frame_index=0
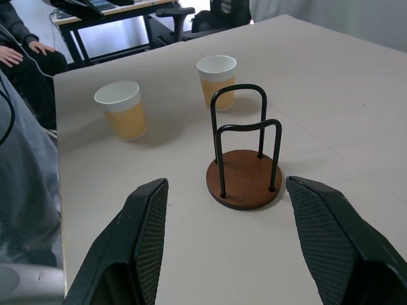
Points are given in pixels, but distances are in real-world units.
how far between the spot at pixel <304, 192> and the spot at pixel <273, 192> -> About 21.9 centimeters, straight-line.
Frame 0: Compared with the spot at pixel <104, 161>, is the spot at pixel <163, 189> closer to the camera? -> yes
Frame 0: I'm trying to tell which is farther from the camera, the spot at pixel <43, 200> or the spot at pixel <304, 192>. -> The spot at pixel <43, 200> sits farther back.
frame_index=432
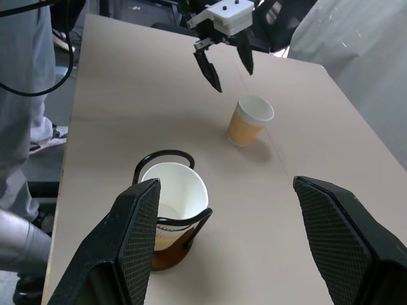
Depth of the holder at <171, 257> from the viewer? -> It's roughly 30.8 centimeters from the lens.
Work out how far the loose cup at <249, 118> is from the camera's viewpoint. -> It's roughly 43.6 centimeters from the lens.
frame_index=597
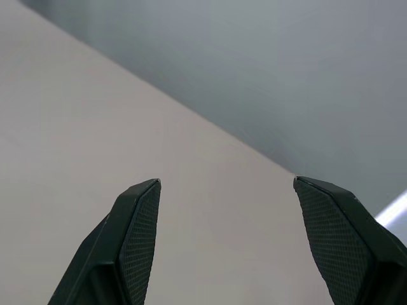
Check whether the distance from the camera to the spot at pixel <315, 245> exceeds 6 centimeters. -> yes
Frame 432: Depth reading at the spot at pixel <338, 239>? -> Close to 7.2 centimeters.
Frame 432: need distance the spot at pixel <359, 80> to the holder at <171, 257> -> About 96.7 centimeters, straight-line.
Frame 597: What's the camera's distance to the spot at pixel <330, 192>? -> I'd estimate 7.9 centimeters.
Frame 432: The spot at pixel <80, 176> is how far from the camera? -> Its depth is about 34.7 centimeters.
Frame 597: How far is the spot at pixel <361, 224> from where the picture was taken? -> 6.6 centimeters or so.
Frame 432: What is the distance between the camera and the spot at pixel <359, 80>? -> 92.7 centimeters or so.
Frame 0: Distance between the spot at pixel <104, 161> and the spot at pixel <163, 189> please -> Around 31.4 centimeters, point to point.
